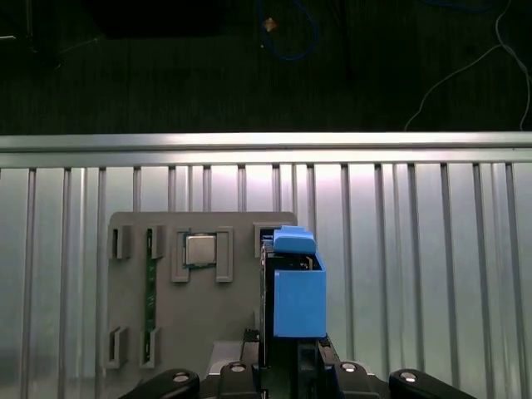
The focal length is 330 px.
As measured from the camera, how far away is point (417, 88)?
1250 mm

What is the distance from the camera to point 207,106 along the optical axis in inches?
47.95

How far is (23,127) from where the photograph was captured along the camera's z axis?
3.946 ft

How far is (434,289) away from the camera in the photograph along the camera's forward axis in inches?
14.72

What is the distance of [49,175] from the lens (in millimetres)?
370

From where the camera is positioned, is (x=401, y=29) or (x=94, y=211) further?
(x=401, y=29)

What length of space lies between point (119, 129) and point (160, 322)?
1034 millimetres

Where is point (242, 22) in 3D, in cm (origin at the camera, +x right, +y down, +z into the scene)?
(-9.1, -69.0, 124.9)

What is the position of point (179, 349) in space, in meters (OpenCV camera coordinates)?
(-0.093, 0.158, 0.353)

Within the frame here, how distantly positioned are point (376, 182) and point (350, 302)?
14.1 centimetres

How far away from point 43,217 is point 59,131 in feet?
3.363

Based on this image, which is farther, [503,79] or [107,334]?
[503,79]

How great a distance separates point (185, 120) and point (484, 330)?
109.9 cm

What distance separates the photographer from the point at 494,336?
371 mm

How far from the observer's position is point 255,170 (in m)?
0.379

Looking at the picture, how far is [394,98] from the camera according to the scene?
1.243 metres

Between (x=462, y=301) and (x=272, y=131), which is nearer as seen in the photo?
(x=462, y=301)
